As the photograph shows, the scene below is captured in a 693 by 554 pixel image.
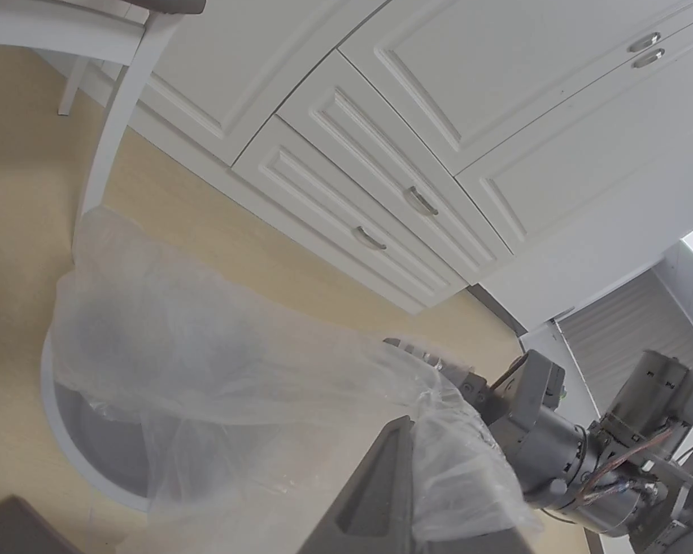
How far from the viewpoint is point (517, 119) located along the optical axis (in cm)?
54.0

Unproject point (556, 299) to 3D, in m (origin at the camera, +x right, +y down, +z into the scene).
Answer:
(1.636, 0.189, 1.920)

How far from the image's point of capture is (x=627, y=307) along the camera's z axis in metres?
4.484

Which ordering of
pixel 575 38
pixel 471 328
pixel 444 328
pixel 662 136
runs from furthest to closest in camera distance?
pixel 471 328, pixel 444 328, pixel 662 136, pixel 575 38

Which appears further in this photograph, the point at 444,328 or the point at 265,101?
the point at 444,328

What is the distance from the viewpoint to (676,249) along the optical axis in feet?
10.061

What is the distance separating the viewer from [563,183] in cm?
64.5

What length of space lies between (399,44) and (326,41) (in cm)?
13.8

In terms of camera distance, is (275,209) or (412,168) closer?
(412,168)

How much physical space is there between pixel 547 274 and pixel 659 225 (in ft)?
3.160

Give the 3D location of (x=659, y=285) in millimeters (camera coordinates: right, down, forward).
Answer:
(6659, 204, 4028)

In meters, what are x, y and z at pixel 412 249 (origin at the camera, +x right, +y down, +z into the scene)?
(0.192, -0.083, 0.846)

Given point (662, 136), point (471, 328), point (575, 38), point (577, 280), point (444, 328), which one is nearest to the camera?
point (575, 38)

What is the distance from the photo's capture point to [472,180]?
0.668 m

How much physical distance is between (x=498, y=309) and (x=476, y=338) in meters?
0.675

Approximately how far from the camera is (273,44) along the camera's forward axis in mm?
474

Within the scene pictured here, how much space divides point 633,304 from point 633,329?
0.594 m

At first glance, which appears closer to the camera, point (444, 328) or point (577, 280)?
point (444, 328)

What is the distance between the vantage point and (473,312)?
1.699m

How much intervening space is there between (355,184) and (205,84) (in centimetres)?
40.3

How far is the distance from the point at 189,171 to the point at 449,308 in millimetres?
1254

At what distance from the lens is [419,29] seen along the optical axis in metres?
0.437

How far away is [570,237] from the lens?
144.0 cm
